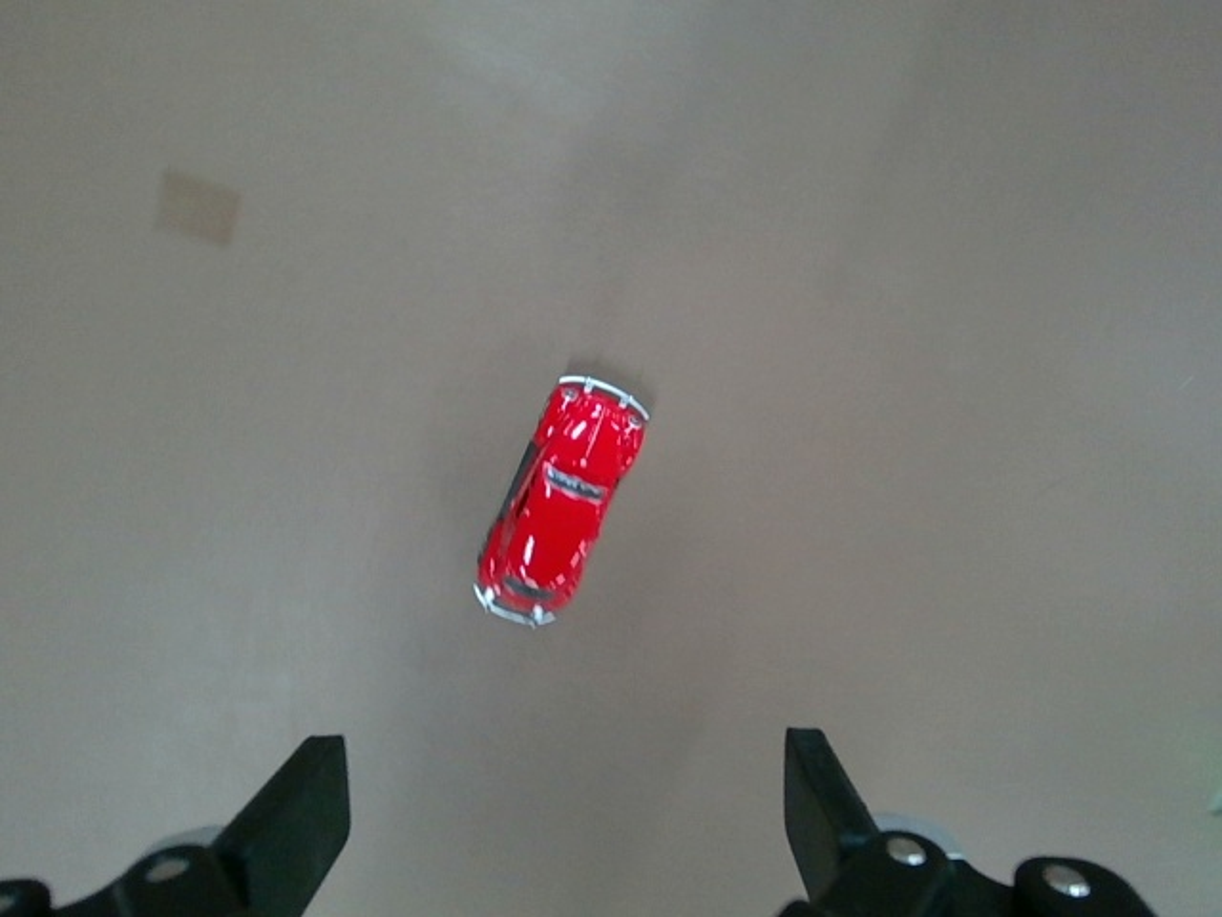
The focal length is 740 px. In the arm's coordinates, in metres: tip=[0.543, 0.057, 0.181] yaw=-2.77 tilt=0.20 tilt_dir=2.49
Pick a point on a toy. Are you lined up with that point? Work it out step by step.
Toy: pixel (562, 501)
Where the gripper would land: (551, 515)
Gap right in the picture ≈ 0.005 m
Gap up in the picture ≈ 0.005 m
Picture right, in the arm's axes = (cos(yaw), sin(yaw)) = (cos(-2.77), sin(-2.77)) = (-0.932, -0.363)
Picture up, in the arm's axes = (-sin(yaw), cos(yaw)) = (0.363, -0.932)
Move = gap right * picture right + gap up * picture up = 0.005 * (-0.932, -0.363) + 0.005 * (0.363, -0.932) = (-0.003, -0.006) m
Target = tip + move = (0.543, 0.057) + (-0.003, -0.006) = (0.540, 0.051) m
Length of the move = sqrt((-0.003)^2 + (-0.006)^2) = 0.007 m
Lined up (within 0.02 m)? 0.007 < 0.02, so yes
